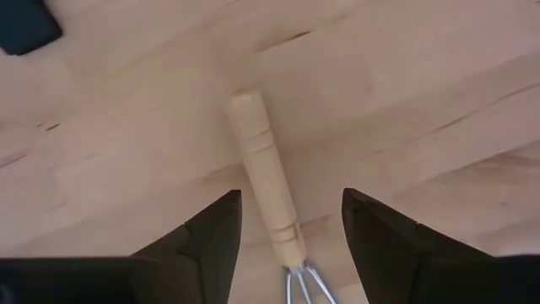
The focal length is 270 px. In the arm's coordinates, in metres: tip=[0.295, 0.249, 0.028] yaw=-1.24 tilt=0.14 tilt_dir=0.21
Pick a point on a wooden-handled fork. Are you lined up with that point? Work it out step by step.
Wooden-handled fork: at (266, 182)
Going straight down, the gripper lands at: (288, 180)
Gap right in the picture ≈ -0.010 m
Gap up in the picture ≈ 0.000 m
Picture right, in the arm's axes = (cos(yaw), sin(yaw)) = (cos(-1.24), sin(-1.24)) = (0.325, -0.946)
Picture up, in the arm's axes = (-sin(yaw), cos(yaw)) = (0.946, 0.325)
Move = gap right × picture right + gap up × picture up = -0.010 × (0.325, -0.946) + 0.000 × (0.946, 0.325) = (-0.003, 0.009) m
Target = tip + move = (0.295, 0.249) + (-0.003, 0.009) = (0.292, 0.258) m
Length of the move = √((-0.003)² + 0.009²) = 0.009 m
Lined up (within 0.02 m)? 0.009 < 0.02, so yes
